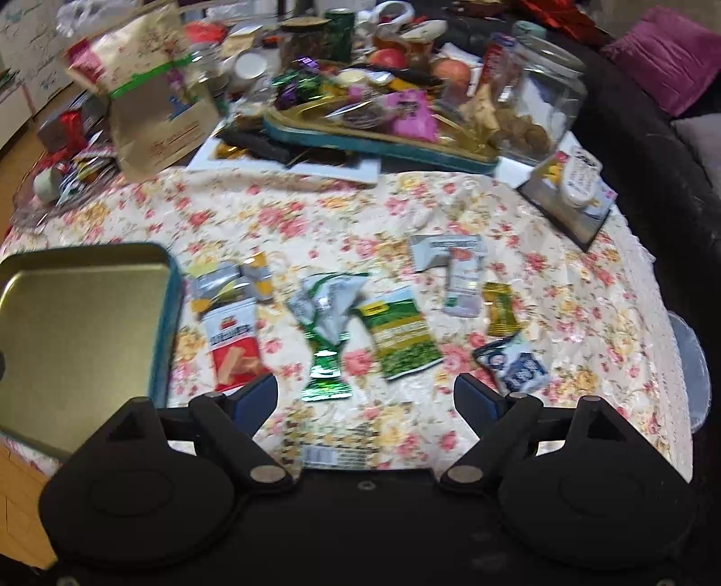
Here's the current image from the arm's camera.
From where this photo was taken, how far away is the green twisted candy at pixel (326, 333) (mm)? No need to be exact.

The z-distance from the camera to the green twisted candy at pixel (326, 333) is 249 millimetres.

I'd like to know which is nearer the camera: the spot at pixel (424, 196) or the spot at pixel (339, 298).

Comparing how far the spot at pixel (424, 196) and the spot at pixel (339, 298) are from the camera, the nearer is the spot at pixel (339, 298).

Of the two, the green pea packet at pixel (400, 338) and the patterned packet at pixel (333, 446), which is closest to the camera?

In this photo, of the green pea packet at pixel (400, 338) and the patterned packet at pixel (333, 446), the one closer to the camera is the patterned packet.

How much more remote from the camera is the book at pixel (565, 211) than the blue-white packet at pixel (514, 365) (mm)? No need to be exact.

Measured from the camera, the book at pixel (565, 211) sits behind the blue-white packet at pixel (514, 365) by 110 millimetres.

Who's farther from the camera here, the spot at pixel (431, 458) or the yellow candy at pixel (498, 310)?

Out of the spot at pixel (431, 458) and the yellow candy at pixel (498, 310), the one further from the camera is the yellow candy at pixel (498, 310).

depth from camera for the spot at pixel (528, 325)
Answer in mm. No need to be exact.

The spot at pixel (528, 325) appears at a camera distance of 288 millimetres.

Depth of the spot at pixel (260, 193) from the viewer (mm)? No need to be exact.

Looking through the camera, the spot at pixel (260, 193) is about 344 millimetres away.

